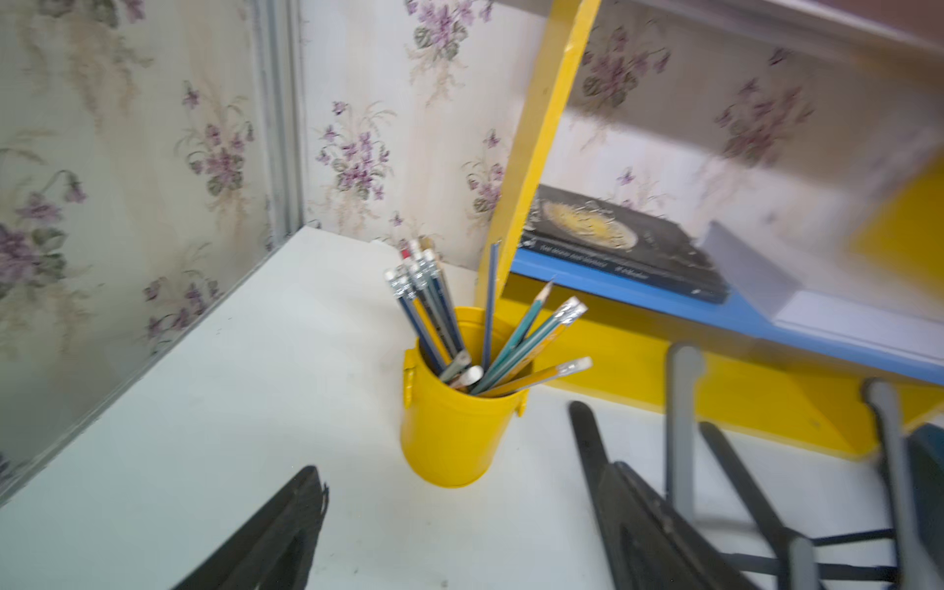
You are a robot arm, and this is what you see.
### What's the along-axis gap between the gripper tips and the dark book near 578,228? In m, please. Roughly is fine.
Around 0.29m forward.

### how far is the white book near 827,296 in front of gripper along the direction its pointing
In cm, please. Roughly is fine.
21cm.

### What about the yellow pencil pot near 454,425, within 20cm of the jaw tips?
yes

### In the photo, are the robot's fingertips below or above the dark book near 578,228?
In the photo, the robot's fingertips are below the dark book near 578,228.

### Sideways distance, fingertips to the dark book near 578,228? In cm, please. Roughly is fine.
12cm right, more or less.

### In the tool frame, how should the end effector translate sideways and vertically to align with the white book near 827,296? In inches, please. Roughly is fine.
Move 13in right and 2in down.

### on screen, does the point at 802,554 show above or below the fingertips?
The point at 802,554 appears below the fingertips in the photo.

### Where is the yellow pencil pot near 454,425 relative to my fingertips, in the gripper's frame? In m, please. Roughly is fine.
You'd move 0.01m left, 0.10m down and 0.11m forward.

